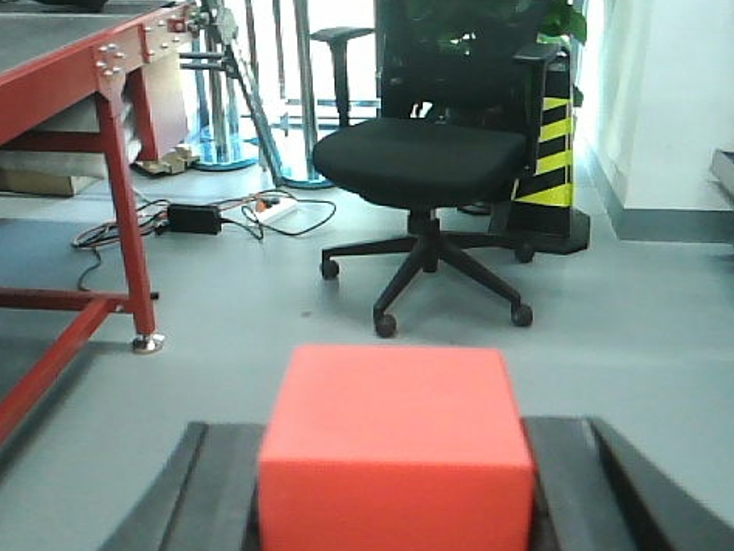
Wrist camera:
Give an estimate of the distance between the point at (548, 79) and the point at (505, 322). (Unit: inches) I get 29in.
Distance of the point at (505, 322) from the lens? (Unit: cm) 201cm from the camera.
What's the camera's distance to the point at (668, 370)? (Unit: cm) 179cm.
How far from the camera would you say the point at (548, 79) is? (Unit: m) Somewhere near 2.21m.
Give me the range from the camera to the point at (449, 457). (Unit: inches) The point at (449, 457) sits about 3in away.
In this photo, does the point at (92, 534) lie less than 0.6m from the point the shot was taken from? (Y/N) N
